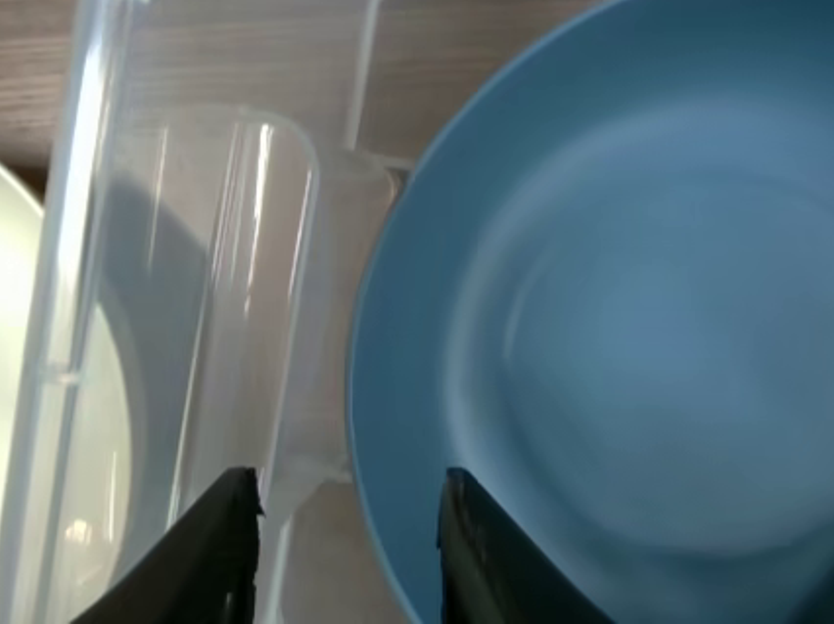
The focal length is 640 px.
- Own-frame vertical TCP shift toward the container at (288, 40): Up.
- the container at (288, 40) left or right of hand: Left.
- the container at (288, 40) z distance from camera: 21.8cm.
